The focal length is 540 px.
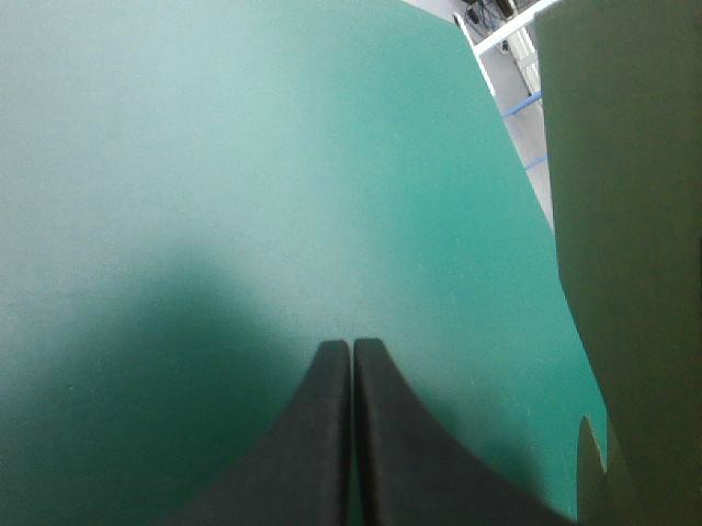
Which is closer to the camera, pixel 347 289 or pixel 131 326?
pixel 131 326

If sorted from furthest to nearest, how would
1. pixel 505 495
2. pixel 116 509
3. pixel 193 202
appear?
pixel 193 202 > pixel 116 509 > pixel 505 495

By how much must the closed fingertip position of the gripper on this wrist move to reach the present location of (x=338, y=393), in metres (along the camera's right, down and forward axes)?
(-0.003, -0.004, -0.027)

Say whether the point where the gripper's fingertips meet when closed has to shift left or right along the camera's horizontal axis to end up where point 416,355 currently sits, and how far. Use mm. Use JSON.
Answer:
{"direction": "right", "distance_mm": 56}

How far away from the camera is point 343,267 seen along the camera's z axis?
1.397 feet

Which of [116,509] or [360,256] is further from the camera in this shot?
[360,256]

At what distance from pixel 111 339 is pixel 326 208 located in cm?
20.7

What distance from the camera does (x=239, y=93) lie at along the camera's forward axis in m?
0.412

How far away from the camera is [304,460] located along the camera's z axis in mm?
73

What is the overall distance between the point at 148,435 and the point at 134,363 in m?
0.036

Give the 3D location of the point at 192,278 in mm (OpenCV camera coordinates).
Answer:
(-91, 25, 319)

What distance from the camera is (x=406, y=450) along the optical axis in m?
0.075

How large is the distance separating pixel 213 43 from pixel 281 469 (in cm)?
39.6

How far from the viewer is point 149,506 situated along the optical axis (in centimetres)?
25.8

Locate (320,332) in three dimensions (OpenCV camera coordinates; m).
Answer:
(-0.018, 0.068, 0.382)

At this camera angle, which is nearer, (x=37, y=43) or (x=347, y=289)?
(x=37, y=43)

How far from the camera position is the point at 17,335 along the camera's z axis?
0.240 m

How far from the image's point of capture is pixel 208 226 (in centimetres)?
34.2

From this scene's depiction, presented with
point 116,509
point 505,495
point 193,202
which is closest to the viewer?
point 505,495

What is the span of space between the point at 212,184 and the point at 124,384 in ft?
0.456

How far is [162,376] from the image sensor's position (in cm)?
28.6

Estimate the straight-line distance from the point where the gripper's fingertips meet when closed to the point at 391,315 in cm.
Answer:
32.9

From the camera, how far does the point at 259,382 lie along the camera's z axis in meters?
0.328

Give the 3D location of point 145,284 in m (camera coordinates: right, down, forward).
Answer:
(-0.109, 0.026, 0.295)

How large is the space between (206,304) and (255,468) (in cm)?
25.9

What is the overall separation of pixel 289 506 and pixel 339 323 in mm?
339

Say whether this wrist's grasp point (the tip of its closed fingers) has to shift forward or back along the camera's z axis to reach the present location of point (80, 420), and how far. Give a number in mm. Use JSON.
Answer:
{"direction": "forward", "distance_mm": 130}
